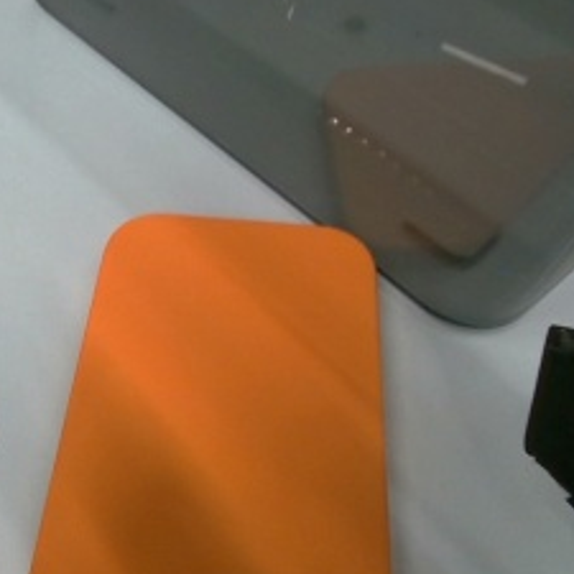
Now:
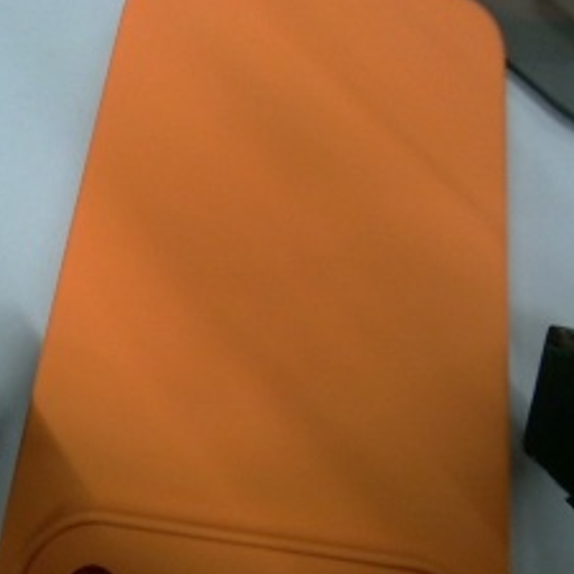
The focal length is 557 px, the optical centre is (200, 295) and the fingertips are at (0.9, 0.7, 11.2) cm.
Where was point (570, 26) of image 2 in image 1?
[430, 246]
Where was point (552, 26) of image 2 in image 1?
[416, 246]
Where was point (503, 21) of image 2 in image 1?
[372, 246]
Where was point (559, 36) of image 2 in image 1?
[422, 253]
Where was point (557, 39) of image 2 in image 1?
[420, 255]
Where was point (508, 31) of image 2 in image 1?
[378, 253]
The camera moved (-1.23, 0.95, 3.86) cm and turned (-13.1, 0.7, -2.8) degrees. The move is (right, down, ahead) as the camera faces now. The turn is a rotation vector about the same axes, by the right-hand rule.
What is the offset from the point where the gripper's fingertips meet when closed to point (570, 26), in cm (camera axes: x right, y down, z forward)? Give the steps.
Same point in image 1: (430, 246)
Lens distortion: small
Without the rotation = (430, 246) rotated by (13.1, -0.7, 2.8) degrees = (438, 125)
Shift in x = 438 - 570 = -132 px
Pixels from centre = 438 - 200 = 238 px
Depth = (focal length · move right - pixels from centre · move ahead) / shift = (557 · (-1.23) - 238 · 3.86) / (-132) = (-685.11 - 918.68) / (-132) = -1603.79 / (-132) = 12.1 cm
Right of the camera = (x - centre x) · depth / focal length = (570 - 200) · 12.1 / 557 = 8.0 cm
Down from the camera = (y - centre y) · depth / focal length = (26 - 295) · 12.1 / 557 = -5.8 cm
From the fingertips = (right, down, depth) - fingertips = (8.0, -5.8, 12.1) - (0.9, 0.7, 11.2) = (7.1, -6.5, 0.9) cm
Is that point where the fingertips would close? no
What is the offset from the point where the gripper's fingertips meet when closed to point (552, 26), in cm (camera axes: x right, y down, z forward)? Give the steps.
Same point in image 1: (416, 246)
Lens distortion: small
Without the rotation = (416, 246) rotated by (13.1, -0.7, 2.8) degrees = (423, 124)
Shift in x = 423 - 552 = -129 px
Pixels from centre = 423 - 200 = 223 px
Depth = (focal length · move right - pixels from centre · move ahead) / shift = (557 · (-1.23) - 223 · 3.86) / (-129) = (-685.11 - 860.78) / (-129) = -1545.89 / (-129) = 12.0 cm
Right of the camera ≈ 7.7 cm
Down from the camera ≈ -5.9 cm
From the fingertips = (right, down, depth) - fingertips = (7.7, -5.9, 12.0) - (0.9, 0.7, 11.2) = (6.8, -6.6, 0.8) cm
Is that point where the fingertips would close? no
